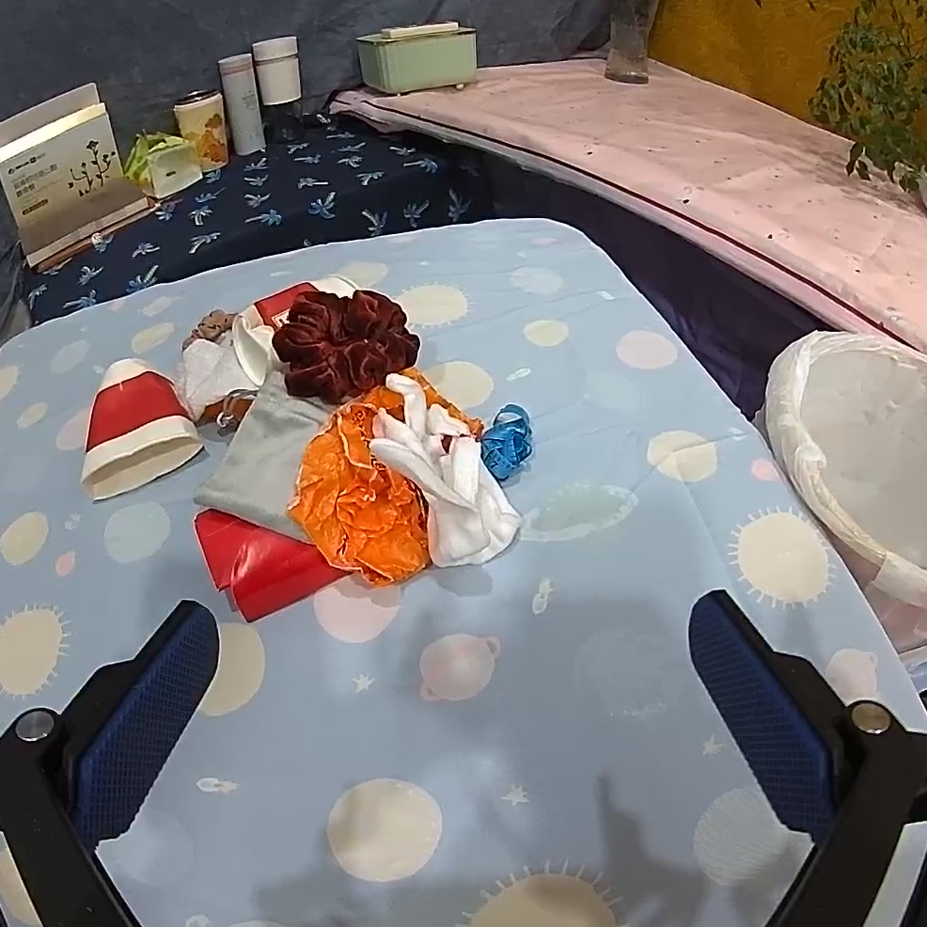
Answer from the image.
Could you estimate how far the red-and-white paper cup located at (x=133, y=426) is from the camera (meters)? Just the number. 0.339
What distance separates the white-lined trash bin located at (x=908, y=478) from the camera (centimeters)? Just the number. 42.2
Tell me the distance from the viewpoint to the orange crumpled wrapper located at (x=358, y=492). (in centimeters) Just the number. 28.1
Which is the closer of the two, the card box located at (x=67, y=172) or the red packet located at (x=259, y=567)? red packet
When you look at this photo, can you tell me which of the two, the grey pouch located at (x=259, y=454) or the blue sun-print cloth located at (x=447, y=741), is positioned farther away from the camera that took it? grey pouch
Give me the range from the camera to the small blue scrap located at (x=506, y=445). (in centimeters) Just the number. 33.4
